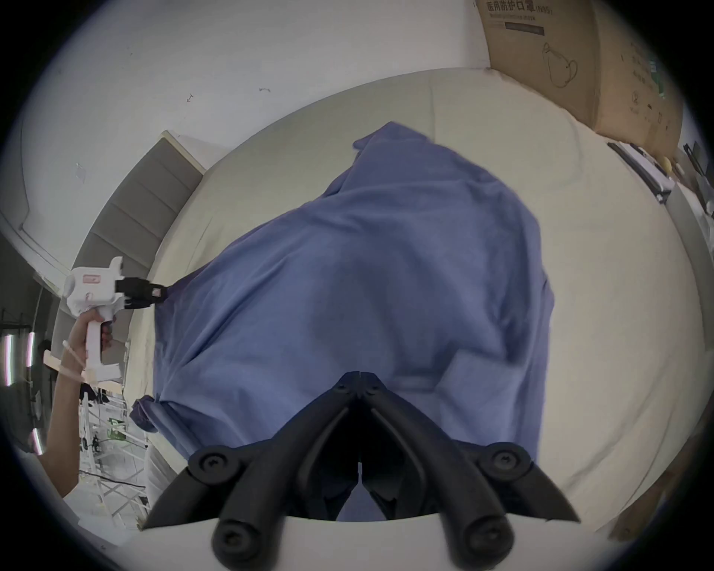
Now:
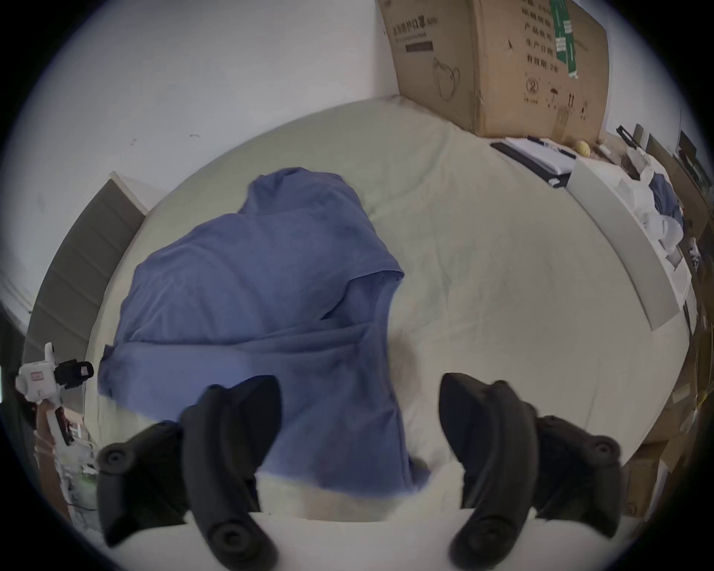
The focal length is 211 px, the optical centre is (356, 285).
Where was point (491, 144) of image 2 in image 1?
[608, 144]
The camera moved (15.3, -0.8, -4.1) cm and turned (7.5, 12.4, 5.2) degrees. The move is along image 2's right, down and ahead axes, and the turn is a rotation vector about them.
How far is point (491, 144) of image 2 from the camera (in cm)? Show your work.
In image 1: (608, 144)
Lens distortion: too large to triangulate
Depth: about 30.0 cm
